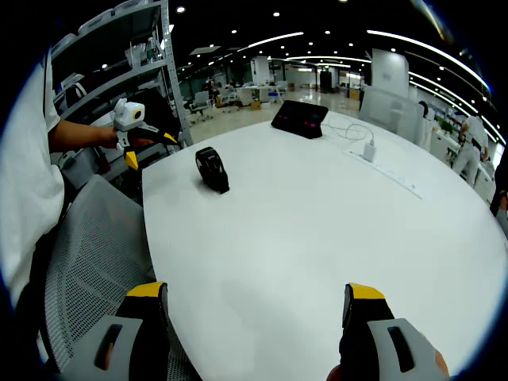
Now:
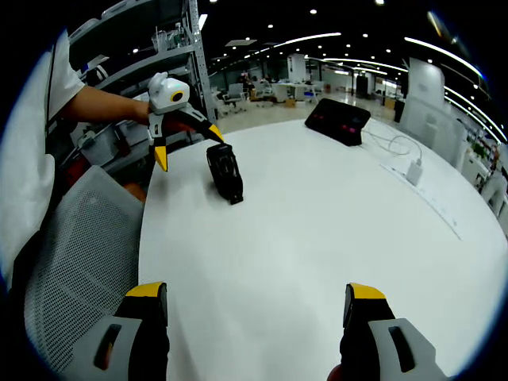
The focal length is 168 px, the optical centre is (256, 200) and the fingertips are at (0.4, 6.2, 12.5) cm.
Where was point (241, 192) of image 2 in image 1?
[227, 184]
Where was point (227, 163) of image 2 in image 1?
[215, 162]
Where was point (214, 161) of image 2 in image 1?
[204, 161]
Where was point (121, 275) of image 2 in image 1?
[133, 272]
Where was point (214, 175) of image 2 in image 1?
[203, 174]
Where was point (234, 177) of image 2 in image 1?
[220, 172]
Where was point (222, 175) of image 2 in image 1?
[211, 171]
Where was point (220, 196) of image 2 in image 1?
[209, 189]
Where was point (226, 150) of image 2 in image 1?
[212, 151]
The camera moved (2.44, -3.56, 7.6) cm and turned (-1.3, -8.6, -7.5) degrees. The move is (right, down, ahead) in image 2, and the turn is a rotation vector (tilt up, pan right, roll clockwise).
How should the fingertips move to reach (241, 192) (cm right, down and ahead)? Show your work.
Match in image 1: (227, 184)
Lens distortion: small
Without the rotation = (227, 184) rotated by (1.3, 8.6, 7.5) degrees = (255, 178)
Disparity in x = 255 - 241 = 14 px
Pixels from centre = 255 - 256 = -1 px
Depth = (focal length · move right - pixels from centre · move ahead) / disparity = (168 · 2.44 - (-1) · 7.6) / 14 = (409.92 - (-7.6)) / 14 = 417.52 / 14 = 29.8 cm
Right of the camera ≈ -2.8 cm
Down from the camera ≈ -1.5 cm
Offset = (right, down, depth) - fingertips = (-2.8, -1.5, 29.8) - (0.4, 6.2, 12.5) = (-3.2, -7.7, 17.3) cm
Between the fingers? no
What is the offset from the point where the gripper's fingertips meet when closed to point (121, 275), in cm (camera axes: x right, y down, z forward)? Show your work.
Match in image 1: (133, 272)
Lens distortion: too large to triangulate
Depth ≈ 19.3 cm
Right of the camera ≈ -22.9 cm
Down from the camera ≈ 12.6 cm
Offset = (right, down, depth) - fingertips = (-22.9, 12.6, 19.3) - (0.4, 6.2, 12.5) = (-23.3, 6.4, 6.8) cm
Between the fingers? no
